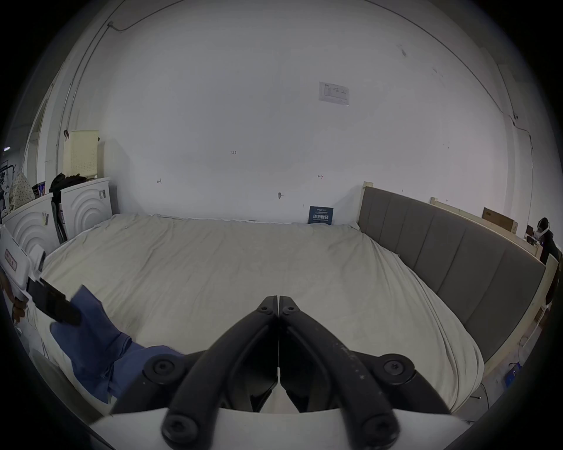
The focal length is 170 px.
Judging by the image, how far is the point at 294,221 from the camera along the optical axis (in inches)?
47.36

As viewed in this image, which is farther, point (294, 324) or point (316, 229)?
point (316, 229)

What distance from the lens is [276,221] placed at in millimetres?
1197

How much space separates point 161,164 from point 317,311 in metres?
1.401

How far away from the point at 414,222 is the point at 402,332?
45.1 centimetres

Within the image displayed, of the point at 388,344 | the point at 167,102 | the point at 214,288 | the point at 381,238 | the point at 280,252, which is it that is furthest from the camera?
the point at 167,102

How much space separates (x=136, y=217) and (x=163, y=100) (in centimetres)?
95.6

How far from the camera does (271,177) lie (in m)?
1.099

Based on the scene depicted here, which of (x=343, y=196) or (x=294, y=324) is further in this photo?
(x=343, y=196)

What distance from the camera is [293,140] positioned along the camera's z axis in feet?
3.345

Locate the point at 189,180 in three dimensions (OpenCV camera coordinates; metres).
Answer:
(-0.680, -0.334, 1.080)

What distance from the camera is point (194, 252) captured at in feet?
2.080

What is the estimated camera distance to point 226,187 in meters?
1.109

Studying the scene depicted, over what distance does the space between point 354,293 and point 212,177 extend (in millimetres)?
1098

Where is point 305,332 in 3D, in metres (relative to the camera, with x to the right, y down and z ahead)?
(0.011, 0.049, 0.066)

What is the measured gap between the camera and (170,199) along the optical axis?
111.8 cm

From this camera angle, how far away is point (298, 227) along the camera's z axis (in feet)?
3.441

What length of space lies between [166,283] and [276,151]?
97.2 centimetres

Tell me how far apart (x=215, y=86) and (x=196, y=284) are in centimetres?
126.1

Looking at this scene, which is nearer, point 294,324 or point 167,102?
point 294,324

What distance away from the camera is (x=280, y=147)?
40.76 inches

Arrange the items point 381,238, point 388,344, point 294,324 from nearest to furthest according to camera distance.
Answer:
point 294,324, point 388,344, point 381,238

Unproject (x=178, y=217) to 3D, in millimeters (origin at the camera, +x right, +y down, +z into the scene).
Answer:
(-819, -66, 1158)
